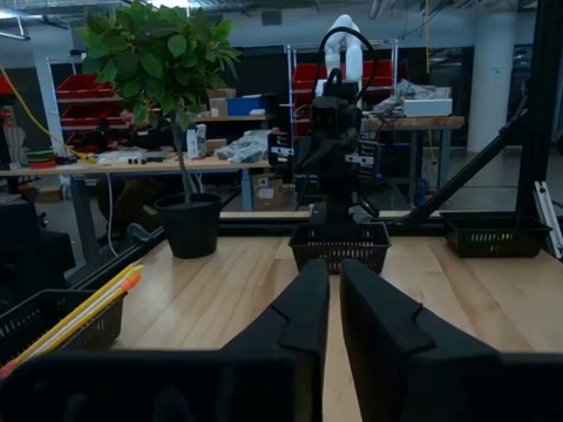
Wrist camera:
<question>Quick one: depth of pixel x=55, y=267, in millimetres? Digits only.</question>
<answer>2358</answer>
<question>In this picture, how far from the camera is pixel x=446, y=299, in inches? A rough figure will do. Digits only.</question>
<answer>20</answer>
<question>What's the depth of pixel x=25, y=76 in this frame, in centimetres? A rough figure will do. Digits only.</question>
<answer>466</answer>
